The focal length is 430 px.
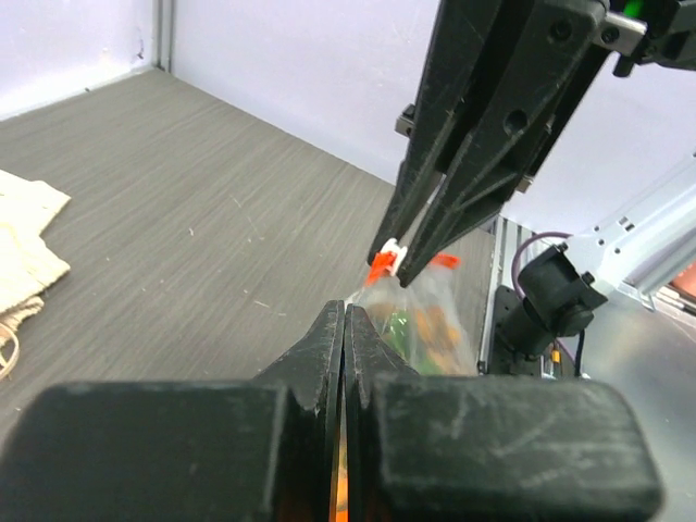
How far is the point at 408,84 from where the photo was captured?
2.379 feet

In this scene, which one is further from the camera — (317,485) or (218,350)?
(218,350)

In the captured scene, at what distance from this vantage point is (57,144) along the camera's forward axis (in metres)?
0.569

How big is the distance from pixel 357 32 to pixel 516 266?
0.459 meters

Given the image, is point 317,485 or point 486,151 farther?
point 486,151

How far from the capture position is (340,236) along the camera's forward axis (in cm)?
62.3

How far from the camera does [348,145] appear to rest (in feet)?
2.701

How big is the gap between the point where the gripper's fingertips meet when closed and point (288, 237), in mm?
445

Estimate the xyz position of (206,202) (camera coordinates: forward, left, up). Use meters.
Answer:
(0.581, 0.194, 0.082)

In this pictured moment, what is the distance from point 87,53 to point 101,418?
2.740ft

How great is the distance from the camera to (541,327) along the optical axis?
0.517m

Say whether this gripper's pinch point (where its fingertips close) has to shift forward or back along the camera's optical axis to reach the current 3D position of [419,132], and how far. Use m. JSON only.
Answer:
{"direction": "forward", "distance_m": 0.028}

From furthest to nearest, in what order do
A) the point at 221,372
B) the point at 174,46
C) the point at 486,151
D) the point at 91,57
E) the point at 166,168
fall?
1. the point at 174,46
2. the point at 91,57
3. the point at 166,168
4. the point at 221,372
5. the point at 486,151

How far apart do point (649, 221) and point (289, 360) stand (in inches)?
18.17

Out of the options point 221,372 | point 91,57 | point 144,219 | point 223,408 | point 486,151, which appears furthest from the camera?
point 91,57

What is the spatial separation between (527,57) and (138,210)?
50.0cm

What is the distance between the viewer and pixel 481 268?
67.8cm

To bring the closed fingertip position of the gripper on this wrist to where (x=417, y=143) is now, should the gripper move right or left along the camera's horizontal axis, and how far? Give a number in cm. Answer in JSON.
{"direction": "right", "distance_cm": 3.1}

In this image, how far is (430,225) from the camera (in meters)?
0.178

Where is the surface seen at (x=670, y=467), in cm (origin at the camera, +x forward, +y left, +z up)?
(50.9, -38.9, -24.7)

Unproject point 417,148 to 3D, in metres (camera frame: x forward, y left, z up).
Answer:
(0.179, -0.029, 0.048)

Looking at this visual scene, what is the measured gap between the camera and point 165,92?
0.746 m

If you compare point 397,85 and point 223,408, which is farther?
point 397,85

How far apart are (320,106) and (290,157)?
0.139m

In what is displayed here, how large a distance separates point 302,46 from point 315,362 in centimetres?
77.0

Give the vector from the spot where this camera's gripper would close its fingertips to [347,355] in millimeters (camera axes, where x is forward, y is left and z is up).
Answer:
(-53, -2, -4)

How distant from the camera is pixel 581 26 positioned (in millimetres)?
143
